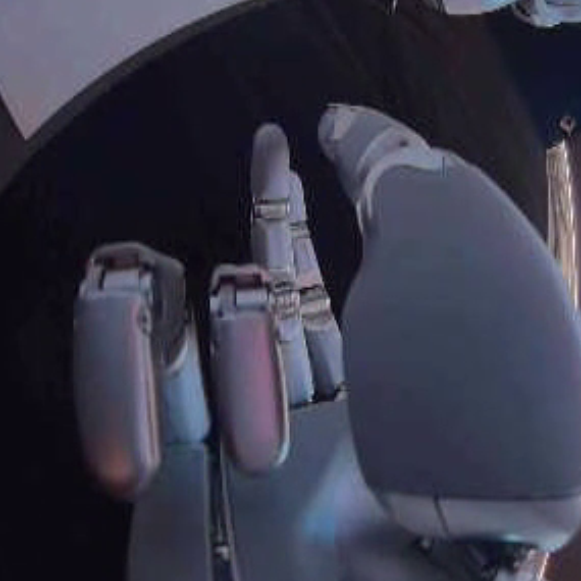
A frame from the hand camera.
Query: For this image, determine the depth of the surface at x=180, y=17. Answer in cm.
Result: ~17.8 cm
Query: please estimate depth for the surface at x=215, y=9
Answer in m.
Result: ~0.200 m
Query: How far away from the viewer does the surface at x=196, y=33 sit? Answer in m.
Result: ~0.210 m
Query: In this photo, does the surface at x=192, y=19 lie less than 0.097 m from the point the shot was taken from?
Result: No
